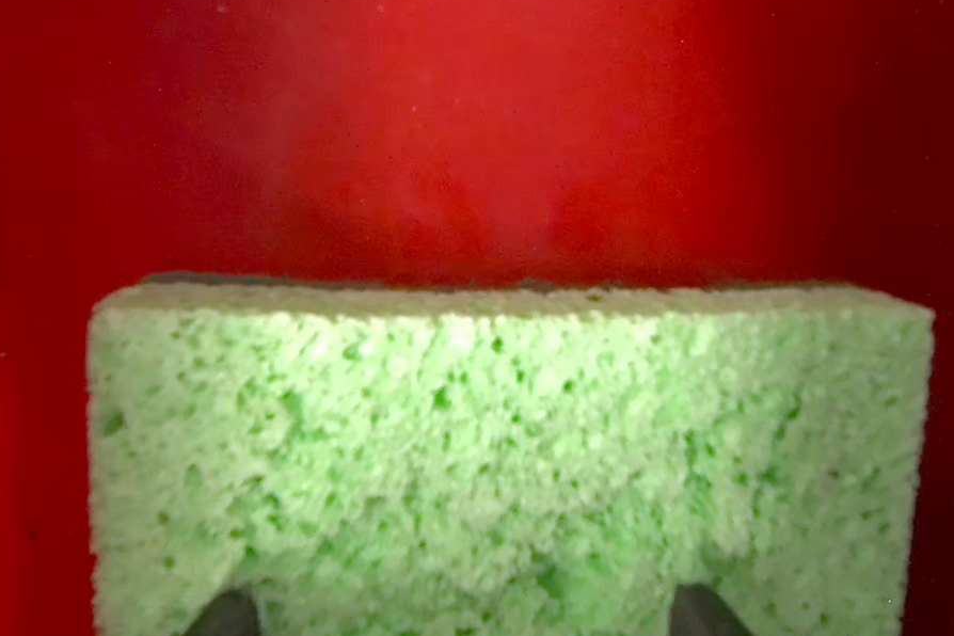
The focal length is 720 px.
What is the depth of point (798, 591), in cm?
9.6
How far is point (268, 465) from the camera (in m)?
0.084
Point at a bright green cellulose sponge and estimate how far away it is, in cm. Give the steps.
Location: (461, 475)
Endpoints: (96, 564), (905, 571)
Span in pixels = sqrt((905 - 96)**2 + (571 - 564)**2) = 809 px
True span ~ 10.5 cm
Depth = focal length * true span / span in pixels = 720 * 10.5 / 809 = 9.3 cm
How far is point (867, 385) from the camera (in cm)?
9.6
